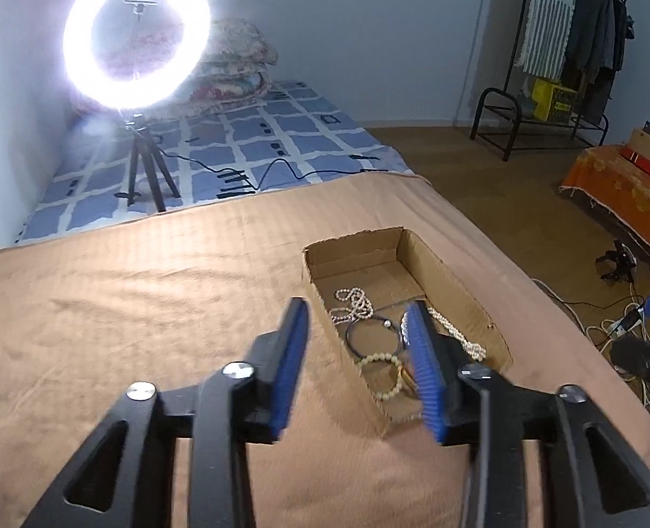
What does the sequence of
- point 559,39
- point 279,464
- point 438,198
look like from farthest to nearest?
point 559,39 > point 438,198 > point 279,464

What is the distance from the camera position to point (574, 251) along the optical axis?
1.09 meters

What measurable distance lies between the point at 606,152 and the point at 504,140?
767 millimetres

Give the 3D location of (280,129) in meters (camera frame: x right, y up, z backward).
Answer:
(-0.141, 0.404, -0.942)

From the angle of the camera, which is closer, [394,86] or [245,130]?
[245,130]

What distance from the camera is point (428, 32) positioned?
1536 mm

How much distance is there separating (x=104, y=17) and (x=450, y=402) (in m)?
0.65

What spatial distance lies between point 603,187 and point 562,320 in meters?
1.31

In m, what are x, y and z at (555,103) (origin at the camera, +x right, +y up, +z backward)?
(1.530, 1.035, -1.613)

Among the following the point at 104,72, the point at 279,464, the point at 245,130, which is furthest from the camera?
the point at 245,130

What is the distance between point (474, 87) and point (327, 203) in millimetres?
1983

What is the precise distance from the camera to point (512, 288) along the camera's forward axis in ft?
1.60

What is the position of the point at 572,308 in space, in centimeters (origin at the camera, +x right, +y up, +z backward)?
(80.6, -17.6, -86.5)

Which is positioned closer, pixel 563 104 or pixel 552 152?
pixel 563 104

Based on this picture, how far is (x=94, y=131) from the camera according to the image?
0.88m

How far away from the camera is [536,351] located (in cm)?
39.4

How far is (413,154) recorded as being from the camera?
165.2cm

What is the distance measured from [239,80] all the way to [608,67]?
2266mm

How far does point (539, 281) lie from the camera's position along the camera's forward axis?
96.1 cm

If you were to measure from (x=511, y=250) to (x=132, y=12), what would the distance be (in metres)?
1.32

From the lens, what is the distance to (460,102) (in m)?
1.97

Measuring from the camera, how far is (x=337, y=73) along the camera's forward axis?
61.86 inches

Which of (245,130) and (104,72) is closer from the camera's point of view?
(104,72)
